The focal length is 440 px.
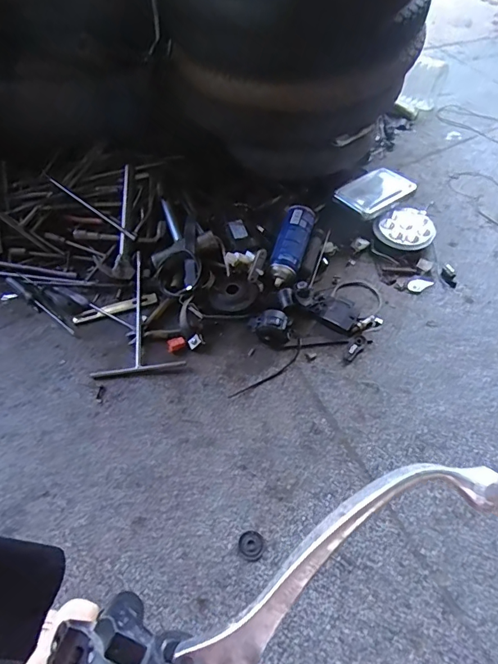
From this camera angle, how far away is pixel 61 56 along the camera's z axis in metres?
1.020

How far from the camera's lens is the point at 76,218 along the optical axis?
3.329 feet

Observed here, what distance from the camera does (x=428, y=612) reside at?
2.040 feet

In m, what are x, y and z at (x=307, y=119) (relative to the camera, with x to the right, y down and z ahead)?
(0.126, -0.463, 0.965)

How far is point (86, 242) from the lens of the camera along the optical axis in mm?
1022

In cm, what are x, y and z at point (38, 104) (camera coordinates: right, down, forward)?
(-49.9, -54.1, 105.3)

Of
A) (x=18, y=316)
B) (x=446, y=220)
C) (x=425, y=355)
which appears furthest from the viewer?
(x=446, y=220)

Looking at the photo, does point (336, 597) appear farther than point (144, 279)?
No

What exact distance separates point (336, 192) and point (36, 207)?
2.294 feet

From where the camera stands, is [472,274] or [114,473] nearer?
[114,473]

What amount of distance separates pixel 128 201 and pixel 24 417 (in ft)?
1.732

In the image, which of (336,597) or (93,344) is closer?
(336,597)

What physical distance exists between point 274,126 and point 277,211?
0.598ft

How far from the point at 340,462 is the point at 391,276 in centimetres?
43.5

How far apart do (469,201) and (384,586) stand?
88.7 cm

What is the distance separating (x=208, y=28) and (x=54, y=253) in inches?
22.59

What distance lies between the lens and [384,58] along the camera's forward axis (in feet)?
2.868

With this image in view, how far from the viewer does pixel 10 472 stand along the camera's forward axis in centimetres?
76.8

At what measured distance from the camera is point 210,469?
752 millimetres

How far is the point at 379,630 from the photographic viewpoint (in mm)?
612

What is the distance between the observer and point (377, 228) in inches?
39.64

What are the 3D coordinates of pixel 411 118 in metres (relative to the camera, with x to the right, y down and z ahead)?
(0.468, -0.615, 1.276)

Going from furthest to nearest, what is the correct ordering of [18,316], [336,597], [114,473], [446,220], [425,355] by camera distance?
[446,220] → [18,316] → [425,355] → [114,473] → [336,597]
